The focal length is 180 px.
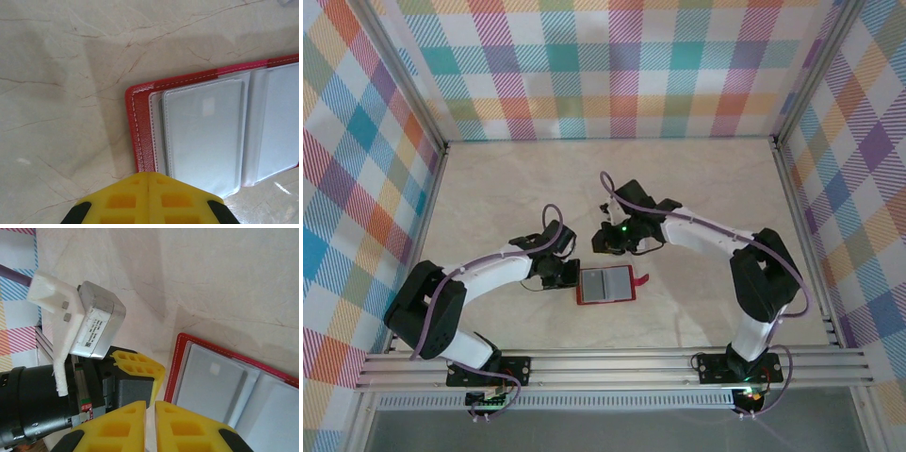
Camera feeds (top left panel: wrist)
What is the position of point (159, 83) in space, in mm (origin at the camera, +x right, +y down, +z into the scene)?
(7, -15, 97)

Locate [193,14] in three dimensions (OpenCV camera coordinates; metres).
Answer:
(0.025, -0.053, 0.098)

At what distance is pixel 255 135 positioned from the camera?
13.3 cm

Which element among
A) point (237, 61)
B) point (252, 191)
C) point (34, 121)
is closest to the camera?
point (34, 121)

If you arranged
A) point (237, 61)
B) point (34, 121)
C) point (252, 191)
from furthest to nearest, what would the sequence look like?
point (252, 191)
point (237, 61)
point (34, 121)

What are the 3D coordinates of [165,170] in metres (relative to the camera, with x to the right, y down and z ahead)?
(0.011, 0.035, 0.113)

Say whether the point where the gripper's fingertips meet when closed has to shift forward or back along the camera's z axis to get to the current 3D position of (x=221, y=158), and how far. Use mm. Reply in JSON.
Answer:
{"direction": "forward", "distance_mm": 34}

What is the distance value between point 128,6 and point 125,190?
0.082 metres

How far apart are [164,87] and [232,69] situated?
4.9cm

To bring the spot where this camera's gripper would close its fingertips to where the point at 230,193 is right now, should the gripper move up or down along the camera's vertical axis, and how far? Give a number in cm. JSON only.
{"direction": "down", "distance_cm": 2.8}

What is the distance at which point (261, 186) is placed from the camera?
0.172m

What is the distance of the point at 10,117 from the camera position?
0.082 metres

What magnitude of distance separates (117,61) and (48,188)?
77mm

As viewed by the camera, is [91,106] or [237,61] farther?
[237,61]

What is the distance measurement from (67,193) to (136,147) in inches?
1.86

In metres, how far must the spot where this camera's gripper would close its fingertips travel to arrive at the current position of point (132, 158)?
0.022

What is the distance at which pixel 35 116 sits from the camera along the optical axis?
8.6 cm

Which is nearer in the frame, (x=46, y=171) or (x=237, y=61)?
(x=46, y=171)

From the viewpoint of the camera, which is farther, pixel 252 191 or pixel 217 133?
pixel 252 191

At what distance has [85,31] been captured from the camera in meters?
0.083

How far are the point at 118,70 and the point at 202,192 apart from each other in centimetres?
6.7

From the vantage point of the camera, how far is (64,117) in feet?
0.297

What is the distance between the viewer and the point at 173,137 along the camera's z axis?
0.350 feet

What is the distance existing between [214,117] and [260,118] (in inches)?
1.65

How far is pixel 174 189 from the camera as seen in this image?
71 millimetres

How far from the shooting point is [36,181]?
0.095 m

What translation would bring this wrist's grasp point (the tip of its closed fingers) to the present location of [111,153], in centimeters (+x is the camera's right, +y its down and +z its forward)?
(-2.1, -1.1, 1.3)
